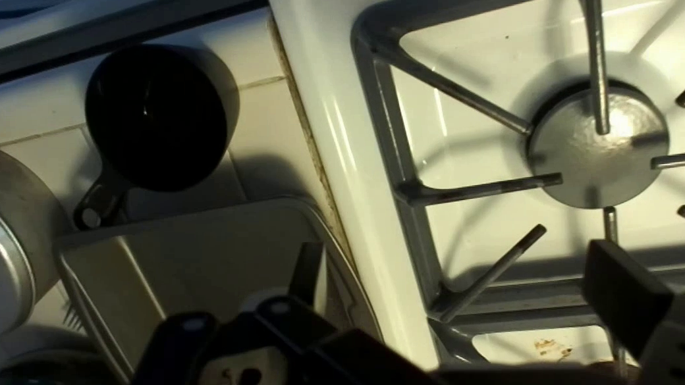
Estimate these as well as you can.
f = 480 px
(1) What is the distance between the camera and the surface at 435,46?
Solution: approx. 31.0 cm
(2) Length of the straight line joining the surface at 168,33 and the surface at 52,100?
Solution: approx. 9.9 cm
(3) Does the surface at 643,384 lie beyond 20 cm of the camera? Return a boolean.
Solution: false
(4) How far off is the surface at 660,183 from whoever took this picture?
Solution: approx. 31.7 cm
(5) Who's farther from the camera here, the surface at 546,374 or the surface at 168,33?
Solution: the surface at 168,33
